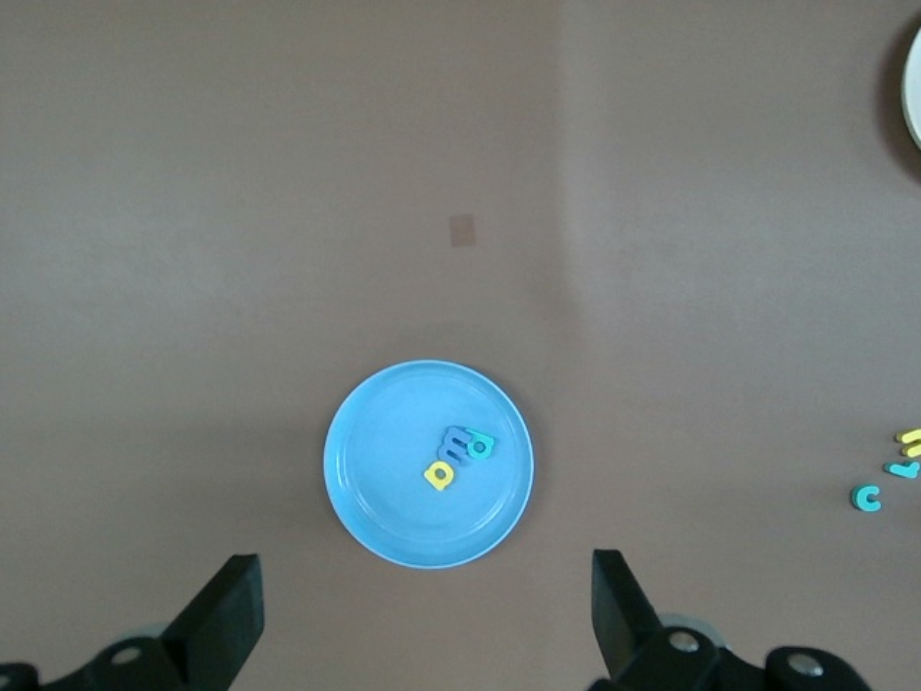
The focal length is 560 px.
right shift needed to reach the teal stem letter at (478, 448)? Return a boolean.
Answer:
True
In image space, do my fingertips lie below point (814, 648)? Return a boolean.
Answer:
False.
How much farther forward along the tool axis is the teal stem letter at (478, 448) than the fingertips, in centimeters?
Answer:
~36.9 cm.
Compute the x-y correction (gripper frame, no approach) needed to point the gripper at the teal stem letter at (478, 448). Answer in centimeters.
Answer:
2.3 cm to the right, 6.3 cm down.
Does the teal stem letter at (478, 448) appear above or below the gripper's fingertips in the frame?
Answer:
Above.
